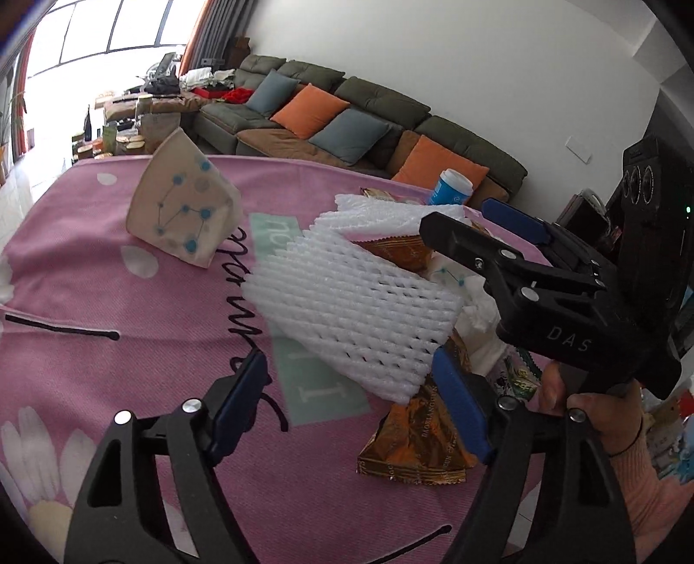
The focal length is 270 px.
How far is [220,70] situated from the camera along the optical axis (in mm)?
1804

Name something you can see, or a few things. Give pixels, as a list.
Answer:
- pink counter [109, 304]

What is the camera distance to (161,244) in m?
0.160

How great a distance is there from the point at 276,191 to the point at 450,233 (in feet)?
0.673

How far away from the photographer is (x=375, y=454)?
124mm

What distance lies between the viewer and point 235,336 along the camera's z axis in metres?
0.148

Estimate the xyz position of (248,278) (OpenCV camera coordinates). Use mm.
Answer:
(-72, -1, 178)

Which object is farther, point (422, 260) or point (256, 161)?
point (256, 161)

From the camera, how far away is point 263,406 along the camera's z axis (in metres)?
0.126

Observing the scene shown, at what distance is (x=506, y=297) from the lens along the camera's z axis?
89mm

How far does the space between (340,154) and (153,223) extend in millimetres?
1328

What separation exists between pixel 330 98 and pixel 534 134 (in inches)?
49.01

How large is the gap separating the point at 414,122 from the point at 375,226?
1445mm

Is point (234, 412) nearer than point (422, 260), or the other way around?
point (234, 412)

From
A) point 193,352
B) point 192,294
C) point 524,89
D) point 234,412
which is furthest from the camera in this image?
point 524,89

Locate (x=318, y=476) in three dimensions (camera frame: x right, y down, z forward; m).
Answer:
(-0.017, 0.101, 0.109)

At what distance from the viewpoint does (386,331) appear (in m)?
0.150

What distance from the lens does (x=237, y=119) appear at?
1340 millimetres
